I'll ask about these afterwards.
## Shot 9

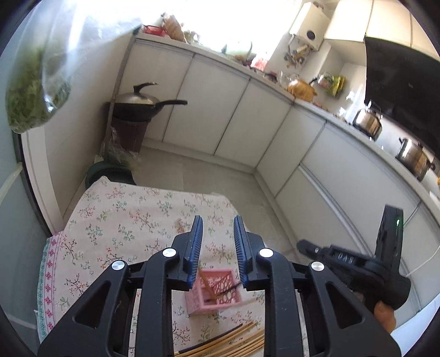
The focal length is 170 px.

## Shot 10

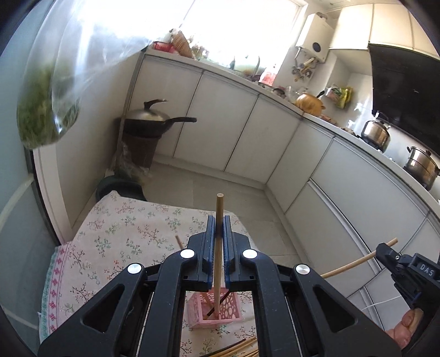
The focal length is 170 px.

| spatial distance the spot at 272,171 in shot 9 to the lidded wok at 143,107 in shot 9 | 98.4 centimetres. |
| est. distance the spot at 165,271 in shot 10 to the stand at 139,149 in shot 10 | 90.9 centimetres. |
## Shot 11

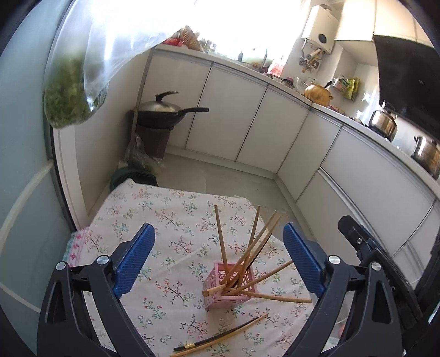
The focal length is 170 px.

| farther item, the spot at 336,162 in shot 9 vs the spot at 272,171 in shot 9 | The spot at 272,171 in shot 9. |
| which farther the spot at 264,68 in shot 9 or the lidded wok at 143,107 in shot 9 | The spot at 264,68 in shot 9. |
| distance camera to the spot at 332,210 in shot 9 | 72.1 centimetres. |
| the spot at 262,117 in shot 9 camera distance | 116.7 centimetres. |
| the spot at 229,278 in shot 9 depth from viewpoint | 27.7 centimetres. |
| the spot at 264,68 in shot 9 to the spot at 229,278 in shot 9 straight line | 176.7 centimetres. |
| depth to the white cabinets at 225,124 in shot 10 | 110.5 centimetres. |
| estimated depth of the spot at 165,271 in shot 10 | 6.5 centimetres. |
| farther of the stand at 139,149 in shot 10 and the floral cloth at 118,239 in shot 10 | The stand. |
